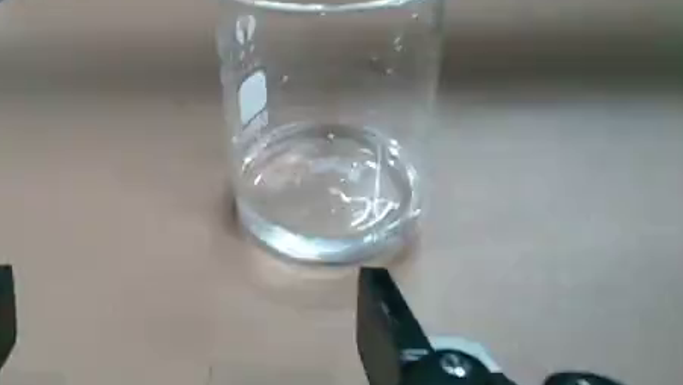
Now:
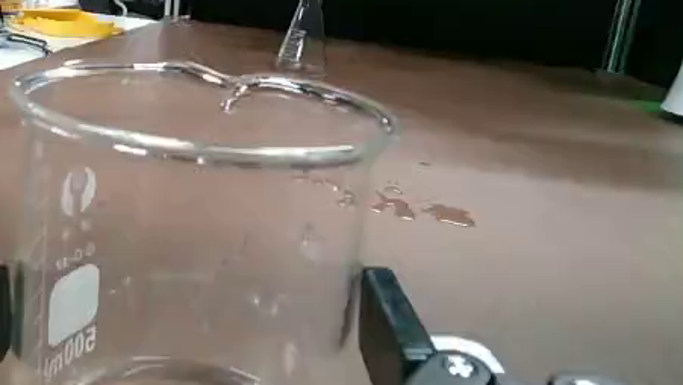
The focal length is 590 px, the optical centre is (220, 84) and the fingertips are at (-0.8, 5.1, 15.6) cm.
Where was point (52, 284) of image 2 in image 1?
[238, 88]
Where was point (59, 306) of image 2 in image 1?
[244, 101]
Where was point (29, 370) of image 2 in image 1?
[233, 139]
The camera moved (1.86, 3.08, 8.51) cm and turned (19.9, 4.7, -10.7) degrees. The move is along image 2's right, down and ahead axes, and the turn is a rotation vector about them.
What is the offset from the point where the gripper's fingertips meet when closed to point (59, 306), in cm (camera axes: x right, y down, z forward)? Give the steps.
Same point in image 1: (244, 101)
Lens distortion: small
With the camera's turn undone = (244, 101) rotated by (-19.9, -4.7, 10.7) degrees = (171, 316)
Parallax in x = 171 - 59 = 112 px
Pixels from centre = 171 - 220 = -49 px
Depth = (focal length × move right - pixels from centre × move ahead) / parallax = (590 × 1.86 - (-49) × 8.51) / 112 = (1097.4 - (-416.99)) / 112 = 1514.39 / 112 = 13.5 cm
Right of the camera = (x - centre x) × depth / focal length = (59 - 220) × 13.5 / 590 = -3.7 cm
Down from the camera = (y - centre y) × depth / focal length = (306 - 84) × 13.5 / 590 = 5.1 cm
From the fingertips = (right, down, depth) - fingertips = (-3.7, 5.1, 13.5) - (-0.8, 5.1, 15.6) = (-2.9, 0.0, -2.1) cm
Between the fingers? maybe
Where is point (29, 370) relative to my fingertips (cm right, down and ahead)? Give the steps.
Same point in image 1: (233, 139)
Lens distortion: small
With the camera's turn undone = (233, 139) rotated by (-19.9, -4.7, 10.7) degrees = (151, 358)
Parallax in x = 151 - 29 = 122 px
Pixels from centre = 151 - 220 = -69 px
Depth = (focal length × move right - pixels from centre × move ahead) / parallax = (590 × 1.86 - (-69) × 8.51) / 122 = (1097.4 - (-587.19)) / 122 = 1684.59 / 122 = 13.8 cm
Right of the camera = (x - centre x) × depth / focal length = (29 - 220) × 13.8 / 590 = -4.5 cm
Down from the camera = (y - centre y) × depth / focal length = (370 - 84) × 13.8 / 590 = 6.7 cm
From the fingertips = (right, down, depth) - fingertips = (-4.5, 6.7, 13.8) - (-0.8, 5.1, 15.6) = (-3.7, 1.6, -1.8) cm
Between the fingers? maybe
